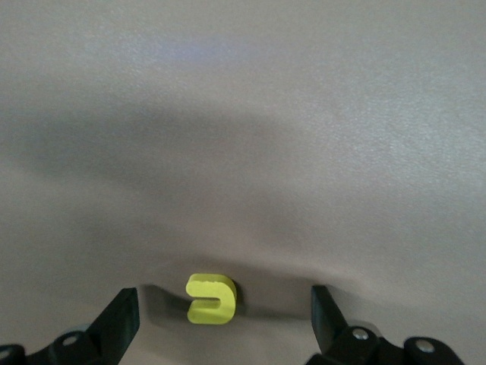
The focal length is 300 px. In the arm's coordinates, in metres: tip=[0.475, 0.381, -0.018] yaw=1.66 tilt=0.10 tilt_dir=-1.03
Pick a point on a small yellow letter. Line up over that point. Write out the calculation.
Small yellow letter: at (211, 298)
Where the gripper would land: (225, 290)
Offset right in the image ≈ -0.005 m
Offset up in the image ≈ 0.005 m (measured in the arm's xy plane; from this camera angle, the point appears below the landing spot)
Image right, in the arm's axes = (cos(yaw), sin(yaw)) = (cos(1.66), sin(1.66)) = (-0.089, 0.996)
Image up, in the arm's axes = (-sin(yaw), cos(yaw)) = (-0.996, -0.089)
Move = offset right * image right + offset up * image up = -0.005 * (-0.089, 0.996) + 0.005 * (-0.996, -0.089) = (-0.005, -0.005) m
Goal = tip + move = (0.475, 0.381) + (-0.005, -0.005) = (0.470, 0.376) m
Distance to move = sqrt((-0.005)^2 + (-0.005)^2) = 0.007 m
Lined up to begin with (within 0.02 m)? 0.007 < 0.02, so yes
